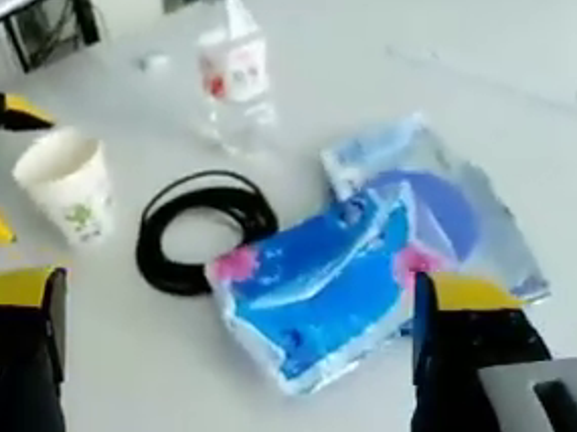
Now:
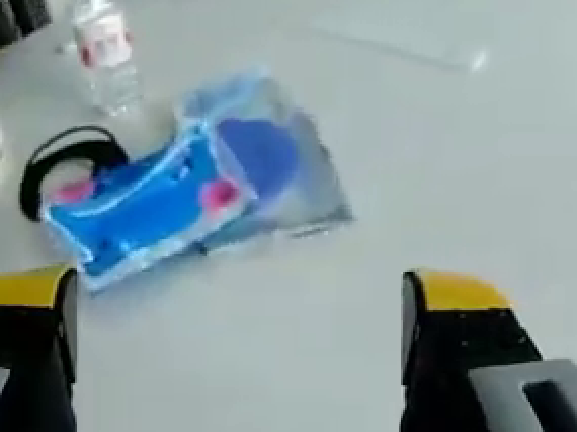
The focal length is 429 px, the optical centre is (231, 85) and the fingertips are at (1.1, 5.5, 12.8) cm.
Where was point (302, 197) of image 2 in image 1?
[493, 267]
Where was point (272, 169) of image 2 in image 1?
[457, 234]
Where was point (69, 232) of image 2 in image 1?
[248, 321]
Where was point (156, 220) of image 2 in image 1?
[353, 304]
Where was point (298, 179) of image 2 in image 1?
[484, 245]
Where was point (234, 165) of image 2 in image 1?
[437, 234]
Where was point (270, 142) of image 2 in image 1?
[446, 201]
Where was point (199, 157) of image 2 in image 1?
[394, 224]
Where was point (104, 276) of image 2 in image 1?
[302, 379]
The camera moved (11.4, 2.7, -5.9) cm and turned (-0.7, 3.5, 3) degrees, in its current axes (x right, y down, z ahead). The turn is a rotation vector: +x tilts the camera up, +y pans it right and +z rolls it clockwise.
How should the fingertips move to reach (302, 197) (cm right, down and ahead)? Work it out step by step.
Same point in image 1: (493, 267)
Lens distortion: too large to triangulate
Depth by eye ≈ 29.8 cm
Right of the camera ≈ 5.1 cm
Down from the camera ≈ 8.1 cm
Offset = (right, down, depth) - fingertips = (5.1, 8.1, 29.8) - (1.1, 5.5, 12.8) = (4.0, 2.6, 17.0) cm
Between the fingers? no
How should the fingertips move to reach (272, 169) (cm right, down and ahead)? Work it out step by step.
Same point in image 1: (457, 234)
Lens distortion: too large to triangulate
Depth by eye ≈ 32.6 cm
Right of the camera = (x - centre x) × depth / focal length = (272 - 231) × 32.6 / 429 = 3.1 cm
Down from the camera = (y - centre y) × depth / focal length = (169 - 85) × 32.6 / 429 = 6.4 cm
Offset = (right, down, depth) - fingertips = (3.1, 6.4, 32.6) - (1.1, 5.5, 12.8) = (2.0, 0.9, 19.8) cm
Between the fingers? no
